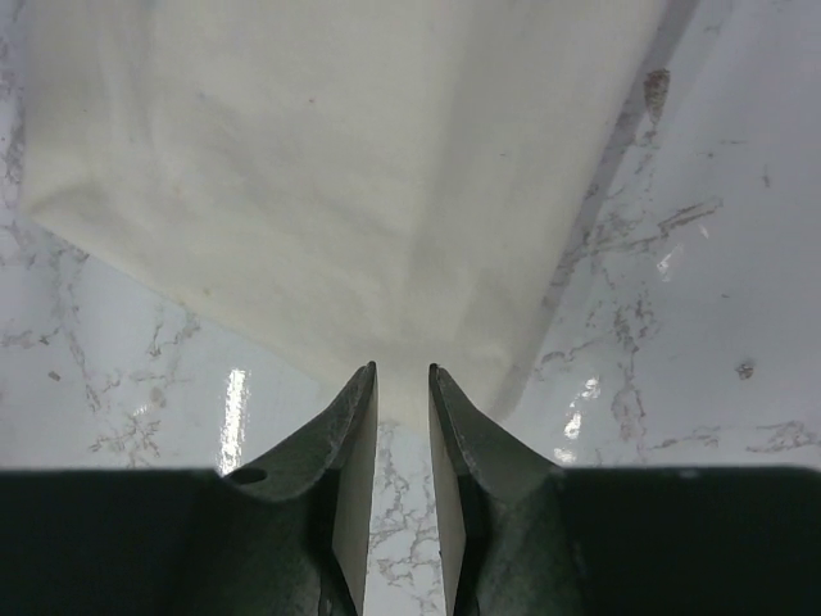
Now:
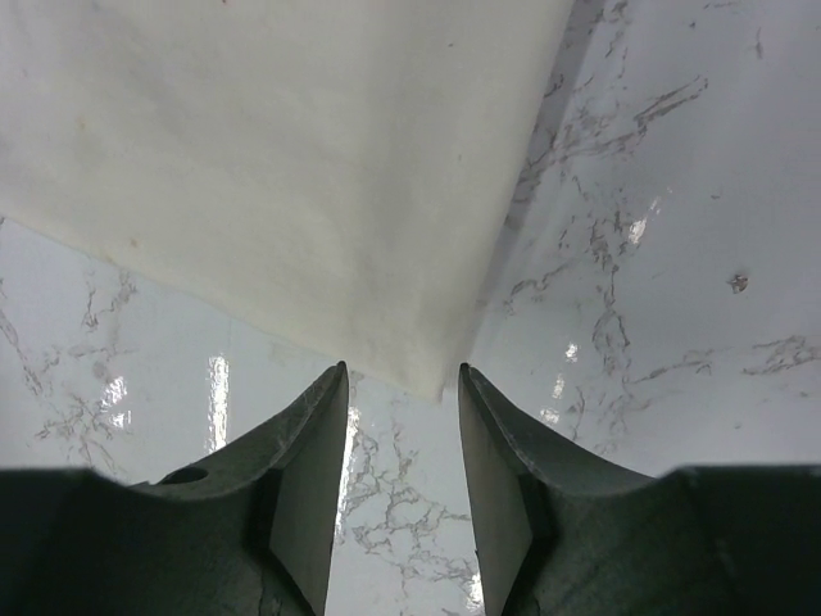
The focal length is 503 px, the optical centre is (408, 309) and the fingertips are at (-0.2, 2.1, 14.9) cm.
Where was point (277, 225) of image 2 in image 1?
[337, 287]
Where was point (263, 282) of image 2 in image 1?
[319, 335]
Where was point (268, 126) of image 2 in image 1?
[338, 205]
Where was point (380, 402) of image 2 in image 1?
[413, 446]
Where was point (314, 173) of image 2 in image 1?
[375, 248]
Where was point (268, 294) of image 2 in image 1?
[323, 345]
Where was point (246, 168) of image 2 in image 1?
[315, 238]
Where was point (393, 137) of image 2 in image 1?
[446, 224]
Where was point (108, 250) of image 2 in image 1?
[182, 296]
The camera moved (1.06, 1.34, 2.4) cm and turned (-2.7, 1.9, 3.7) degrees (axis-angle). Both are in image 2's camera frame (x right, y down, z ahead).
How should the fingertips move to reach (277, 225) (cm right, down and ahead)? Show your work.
Same point in image 1: (337, 287)
Lens distortion: small
Corrected for the turn = (337, 287) rotated by (2.7, -1.9, -3.7) degrees = (318, 268)
Disparity in y = 268 − 225 = 43 px
Pixels from centre = 268 − 309 = -41 px
Depth = (focal length × move down − pixels from centre × move ahead) / disparity = (503 × 1.34 − (-41) × 2.4) / 43 = (674.02 − (-98.4)) / 43 = 772.42 / 43 = 18.0 cm
Right of the camera = (x − centre x) × depth / focal length = (277 − 408) × 18.0 / 503 = -4.7 cm
Down from the camera = (y − centre y) × depth / focal length = (225 − 309) × 18.0 / 503 = -3.0 cm
From the fingertips = (right, down, depth) − fingertips = (-4.7, -3.0, 18.0) − (-0.2, 2.1, 14.9) = (-4.5, -5.1, 3.1) cm
Would closing now pinch that exact spot? no
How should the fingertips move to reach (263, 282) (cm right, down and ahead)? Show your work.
Same point in image 1: (319, 335)
Lens distortion: small
Corrected for the turn = (319, 335) rotated by (2.7, -1.9, -3.7) degrees = (303, 318)
Disparity in x = 303 − 263 = 40 px
Pixels from centre = 303 − 408 = -105 px
Depth = (focal length × move right − pixels from centre × move ahead) / disparity = (503 × 1.06 − (-105) × 2.4) / 40 = (533.18 − (-252)) / 40 = 785.18 / 40 = 19.6 cm
Right of the camera = (x − centre x) × depth / focal length = (263 − 408) × 19.6 / 503 = -5.7 cm
Down from the camera = (y − centre y) × depth / focal length = (282 − 309) × 19.6 / 503 = -1.1 cm
From the fingertips = (right, down, depth) − fingertips = (-5.7, -1.1, 19.6) − (-0.2, 2.1, 14.9) = (-5.5, -3.2, 4.7) cm
Would closing now pinch that exact spot? no
